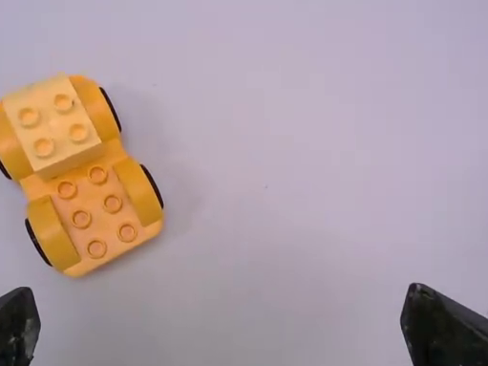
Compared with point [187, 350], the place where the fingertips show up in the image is higher.
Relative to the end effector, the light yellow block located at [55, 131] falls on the left.
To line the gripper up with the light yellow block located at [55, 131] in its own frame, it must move 1.5cm up.
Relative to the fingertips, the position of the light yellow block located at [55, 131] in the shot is higher.
